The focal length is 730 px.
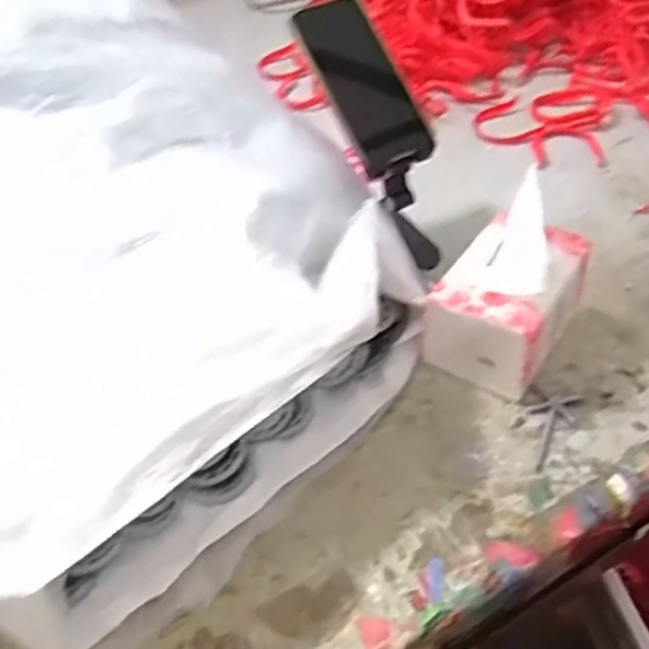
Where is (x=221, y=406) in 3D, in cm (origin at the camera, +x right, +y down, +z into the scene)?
(-6.4, 5.1, 45.8)

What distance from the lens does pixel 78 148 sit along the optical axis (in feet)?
1.92

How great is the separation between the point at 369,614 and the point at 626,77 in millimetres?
777

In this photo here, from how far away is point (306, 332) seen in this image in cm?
50.3

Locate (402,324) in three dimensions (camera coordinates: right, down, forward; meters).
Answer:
(0.068, 0.000, 0.638)

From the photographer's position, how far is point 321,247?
56.8 centimetres

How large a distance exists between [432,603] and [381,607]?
3.5 cm

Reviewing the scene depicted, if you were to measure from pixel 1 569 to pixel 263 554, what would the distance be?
18.2 centimetres

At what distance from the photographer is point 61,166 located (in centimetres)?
57.9

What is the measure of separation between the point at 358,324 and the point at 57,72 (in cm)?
33.5

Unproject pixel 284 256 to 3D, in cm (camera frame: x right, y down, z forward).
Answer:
(-2.9, -5.0, 53.7)

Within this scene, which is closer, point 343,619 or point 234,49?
point 343,619

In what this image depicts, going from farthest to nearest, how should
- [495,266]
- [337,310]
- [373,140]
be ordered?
[373,140] → [495,266] → [337,310]

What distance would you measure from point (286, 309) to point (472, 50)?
609mm

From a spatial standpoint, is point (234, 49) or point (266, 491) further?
point (234, 49)

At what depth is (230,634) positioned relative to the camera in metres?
0.49

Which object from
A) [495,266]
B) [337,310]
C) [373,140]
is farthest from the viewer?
[373,140]

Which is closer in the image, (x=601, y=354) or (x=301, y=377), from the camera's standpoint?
(x=301, y=377)

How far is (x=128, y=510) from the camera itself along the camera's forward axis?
1.346 feet

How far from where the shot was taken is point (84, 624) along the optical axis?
18.93 inches

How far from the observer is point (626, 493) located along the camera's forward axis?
535 mm

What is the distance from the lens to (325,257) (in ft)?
1.86

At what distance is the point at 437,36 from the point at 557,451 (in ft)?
2.12
